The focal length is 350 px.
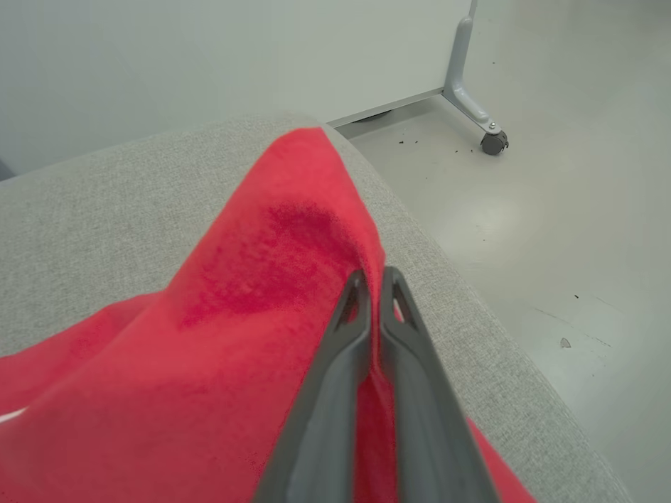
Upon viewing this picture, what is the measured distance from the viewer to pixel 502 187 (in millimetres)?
767

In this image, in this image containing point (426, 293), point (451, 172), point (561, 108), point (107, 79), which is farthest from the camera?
point (561, 108)

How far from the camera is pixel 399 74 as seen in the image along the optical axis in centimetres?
76.8

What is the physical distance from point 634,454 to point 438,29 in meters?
0.843

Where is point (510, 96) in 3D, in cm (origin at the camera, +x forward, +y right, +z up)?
(97.7, 51.4, 45.5)

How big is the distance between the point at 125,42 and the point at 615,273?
3.005 ft

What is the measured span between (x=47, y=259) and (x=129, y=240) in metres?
0.050

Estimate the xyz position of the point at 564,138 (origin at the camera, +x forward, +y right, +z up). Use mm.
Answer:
(865, 602, 297)

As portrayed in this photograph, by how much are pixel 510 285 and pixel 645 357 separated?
240 millimetres

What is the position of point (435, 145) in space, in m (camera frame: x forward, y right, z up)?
(0.855, 0.251, 0.267)

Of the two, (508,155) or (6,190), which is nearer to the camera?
(6,190)

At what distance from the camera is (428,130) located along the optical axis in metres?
0.890

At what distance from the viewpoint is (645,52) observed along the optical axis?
3.819ft

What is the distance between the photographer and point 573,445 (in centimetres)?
17.6

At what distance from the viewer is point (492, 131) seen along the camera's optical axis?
80.4cm

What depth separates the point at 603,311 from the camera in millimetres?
582

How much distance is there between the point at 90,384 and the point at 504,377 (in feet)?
0.681

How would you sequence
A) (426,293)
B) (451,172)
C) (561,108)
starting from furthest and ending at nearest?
(561,108) → (451,172) → (426,293)

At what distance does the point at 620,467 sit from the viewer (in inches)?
17.56

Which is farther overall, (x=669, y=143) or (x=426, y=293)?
(x=669, y=143)

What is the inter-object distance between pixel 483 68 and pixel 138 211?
116.5cm

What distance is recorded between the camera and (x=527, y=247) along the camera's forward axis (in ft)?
2.192

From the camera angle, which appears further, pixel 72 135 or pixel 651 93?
pixel 651 93
